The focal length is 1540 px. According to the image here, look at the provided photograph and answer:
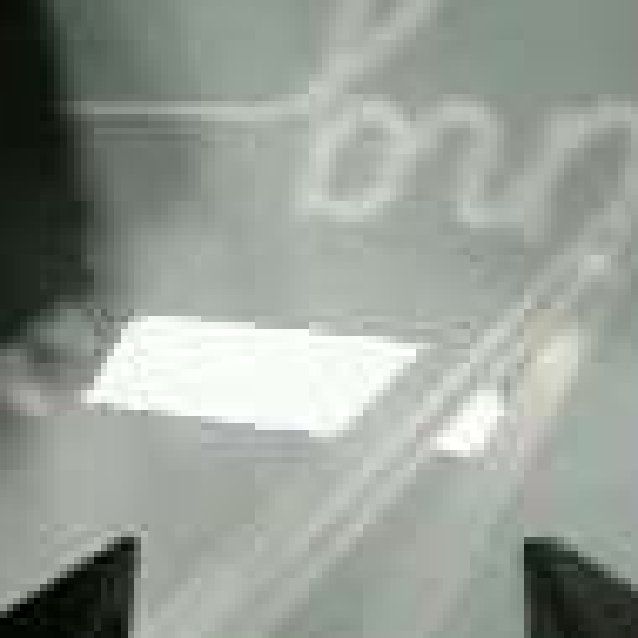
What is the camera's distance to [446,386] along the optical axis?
203mm

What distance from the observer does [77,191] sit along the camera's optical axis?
0.725 feet

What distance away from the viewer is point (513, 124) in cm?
17.6

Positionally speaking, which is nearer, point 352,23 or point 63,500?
point 352,23

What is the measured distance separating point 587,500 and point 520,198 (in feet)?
0.144

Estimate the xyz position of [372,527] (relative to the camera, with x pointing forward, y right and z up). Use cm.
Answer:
(22.5, 0.8, -3.0)

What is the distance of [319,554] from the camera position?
235mm

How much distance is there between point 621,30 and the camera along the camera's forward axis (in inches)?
6.43

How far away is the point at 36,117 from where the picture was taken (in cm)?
21.5

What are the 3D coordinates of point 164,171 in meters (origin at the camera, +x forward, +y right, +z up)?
(0.210, -0.021, 0.020)

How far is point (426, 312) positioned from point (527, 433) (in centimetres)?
2.1

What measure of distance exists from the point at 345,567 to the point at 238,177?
65 mm

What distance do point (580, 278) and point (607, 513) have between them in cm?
3.5

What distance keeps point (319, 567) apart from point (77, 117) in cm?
7.8

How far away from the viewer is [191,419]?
23.4 centimetres

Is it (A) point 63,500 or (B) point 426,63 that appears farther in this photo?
(A) point 63,500

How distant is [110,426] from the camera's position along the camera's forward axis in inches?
9.66

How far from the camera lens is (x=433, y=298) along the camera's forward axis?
0.196 m

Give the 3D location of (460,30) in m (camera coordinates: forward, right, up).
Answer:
(0.174, 0.016, 0.033)

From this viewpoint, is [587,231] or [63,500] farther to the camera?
[63,500]
